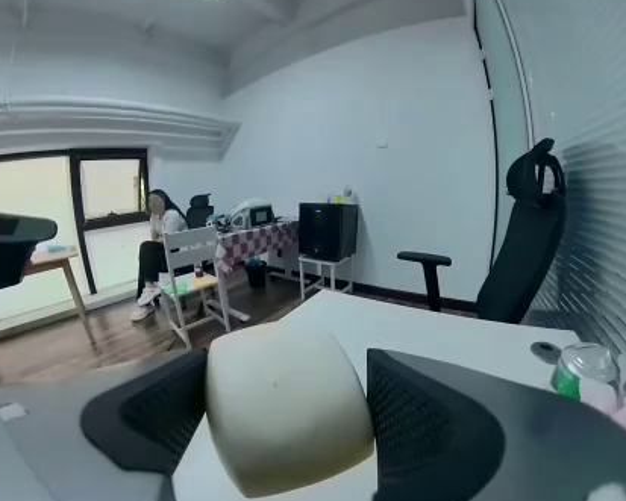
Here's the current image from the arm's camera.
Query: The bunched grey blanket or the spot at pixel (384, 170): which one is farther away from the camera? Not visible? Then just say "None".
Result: None
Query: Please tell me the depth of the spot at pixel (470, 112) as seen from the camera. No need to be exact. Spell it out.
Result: one hundred forty-four centimetres
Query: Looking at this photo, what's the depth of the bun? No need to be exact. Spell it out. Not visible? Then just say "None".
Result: six centimetres
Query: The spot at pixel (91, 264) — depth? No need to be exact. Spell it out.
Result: two hundred two centimetres
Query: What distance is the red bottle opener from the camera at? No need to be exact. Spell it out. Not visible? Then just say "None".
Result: None
